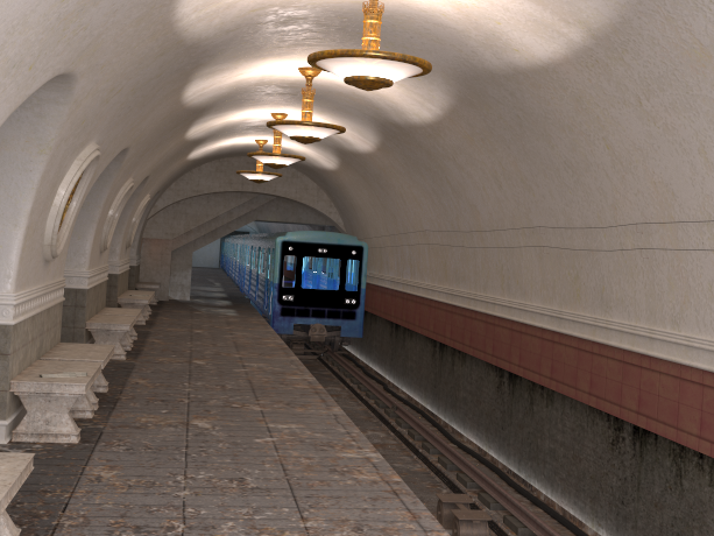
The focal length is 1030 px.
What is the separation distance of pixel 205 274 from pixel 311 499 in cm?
4506

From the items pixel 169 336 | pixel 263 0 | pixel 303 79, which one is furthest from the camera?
pixel 169 336

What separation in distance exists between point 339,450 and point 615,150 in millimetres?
3627

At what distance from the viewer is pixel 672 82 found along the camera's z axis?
7.51m

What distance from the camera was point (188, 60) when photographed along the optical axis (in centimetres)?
1031

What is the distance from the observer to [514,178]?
12.3 m

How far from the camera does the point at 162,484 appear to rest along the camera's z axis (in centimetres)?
750

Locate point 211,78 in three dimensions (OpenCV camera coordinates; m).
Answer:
(-1.74, -2.27, 12.37)

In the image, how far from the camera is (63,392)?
8700mm

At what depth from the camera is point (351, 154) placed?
19910mm

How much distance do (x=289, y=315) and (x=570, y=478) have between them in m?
13.0

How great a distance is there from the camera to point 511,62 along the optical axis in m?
9.58

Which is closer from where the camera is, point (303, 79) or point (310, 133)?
point (310, 133)

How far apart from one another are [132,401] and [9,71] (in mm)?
6013

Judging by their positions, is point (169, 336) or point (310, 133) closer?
point (310, 133)

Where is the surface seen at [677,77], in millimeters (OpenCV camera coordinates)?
(2327, -1383, 7404)

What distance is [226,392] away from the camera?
1219cm

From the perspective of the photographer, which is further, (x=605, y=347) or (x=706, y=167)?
(x=605, y=347)

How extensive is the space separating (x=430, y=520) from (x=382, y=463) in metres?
1.78

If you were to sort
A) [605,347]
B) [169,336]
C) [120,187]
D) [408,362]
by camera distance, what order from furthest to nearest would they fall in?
[408,362] → [169,336] → [120,187] → [605,347]

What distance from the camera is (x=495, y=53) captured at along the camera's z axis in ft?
31.6

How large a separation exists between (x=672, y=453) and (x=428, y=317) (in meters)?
9.45

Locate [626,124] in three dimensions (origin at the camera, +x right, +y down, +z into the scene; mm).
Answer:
(2285, -1222, 8676)
